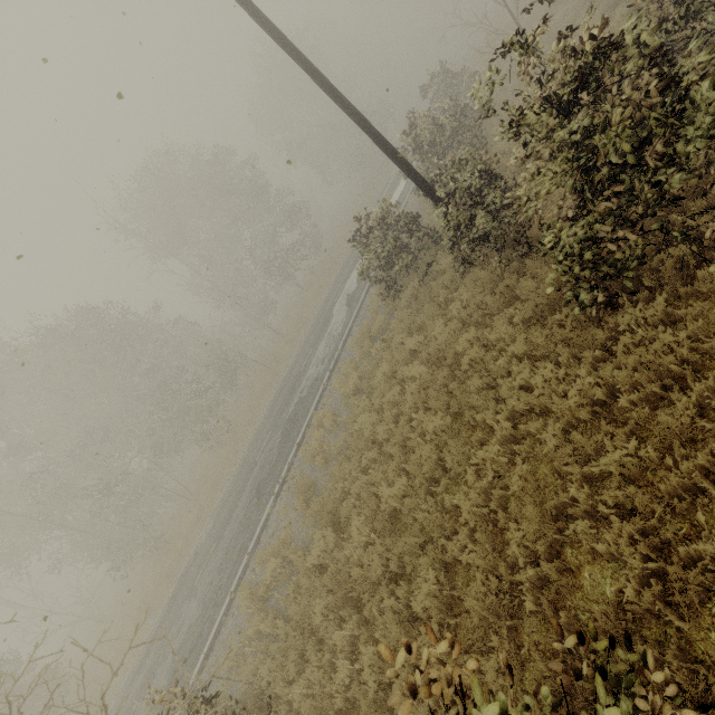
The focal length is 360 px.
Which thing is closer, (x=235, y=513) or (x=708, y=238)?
(x=708, y=238)

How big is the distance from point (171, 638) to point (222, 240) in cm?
2900

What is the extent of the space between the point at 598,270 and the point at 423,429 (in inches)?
169

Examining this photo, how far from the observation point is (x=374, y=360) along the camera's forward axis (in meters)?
11.9

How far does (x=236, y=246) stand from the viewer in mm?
34844

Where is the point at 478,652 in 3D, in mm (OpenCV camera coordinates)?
(1595, 3887, 4703)

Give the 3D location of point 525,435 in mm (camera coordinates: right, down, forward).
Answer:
(2802, 1294, 5957)

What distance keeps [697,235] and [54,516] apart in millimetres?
28000

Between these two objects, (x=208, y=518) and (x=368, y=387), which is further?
(x=208, y=518)

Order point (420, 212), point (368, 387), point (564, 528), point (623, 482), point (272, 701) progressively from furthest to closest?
point (420, 212) > point (368, 387) > point (272, 701) > point (564, 528) > point (623, 482)

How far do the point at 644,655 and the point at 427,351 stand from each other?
24.4 ft

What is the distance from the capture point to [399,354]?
10.6 m

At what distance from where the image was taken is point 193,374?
2578 cm

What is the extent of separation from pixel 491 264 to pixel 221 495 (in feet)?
54.1

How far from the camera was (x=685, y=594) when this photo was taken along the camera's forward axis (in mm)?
3242

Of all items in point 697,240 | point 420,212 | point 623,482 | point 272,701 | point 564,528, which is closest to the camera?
point 623,482

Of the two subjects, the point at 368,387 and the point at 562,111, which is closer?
the point at 562,111

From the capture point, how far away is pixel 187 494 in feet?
81.6

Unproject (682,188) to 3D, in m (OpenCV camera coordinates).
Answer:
(4.12, -2.15, 4.54)

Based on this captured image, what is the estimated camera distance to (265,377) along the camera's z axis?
26.5m

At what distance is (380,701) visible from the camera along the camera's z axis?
5016 mm

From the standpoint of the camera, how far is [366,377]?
1176 cm
